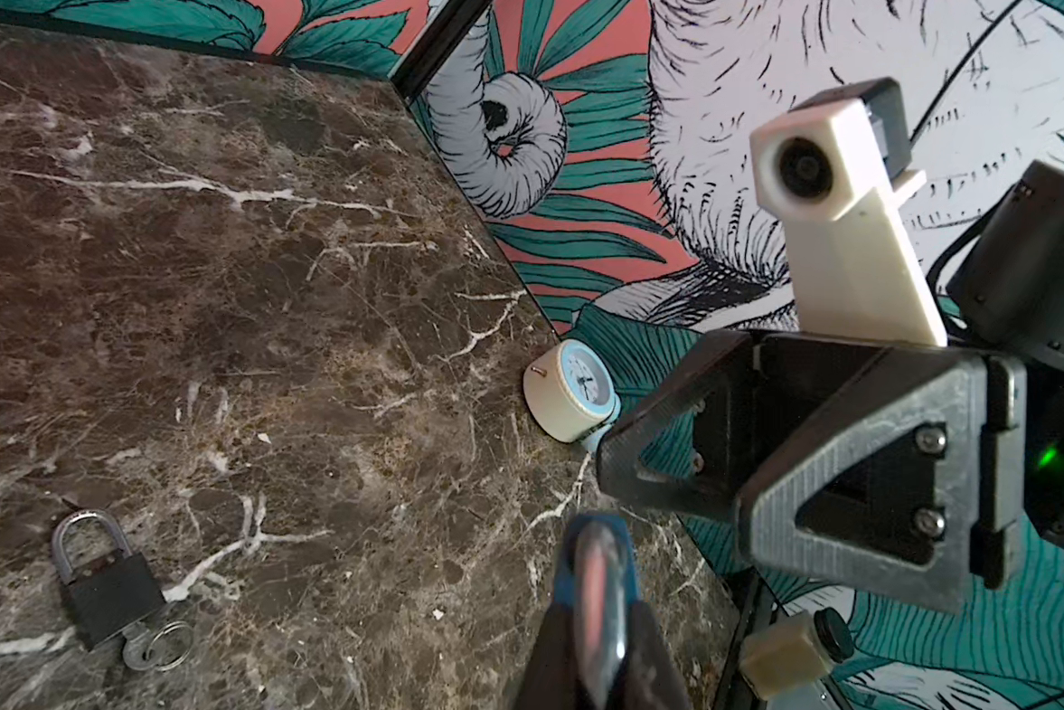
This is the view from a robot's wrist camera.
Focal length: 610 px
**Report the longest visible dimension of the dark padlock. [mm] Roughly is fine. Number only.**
61

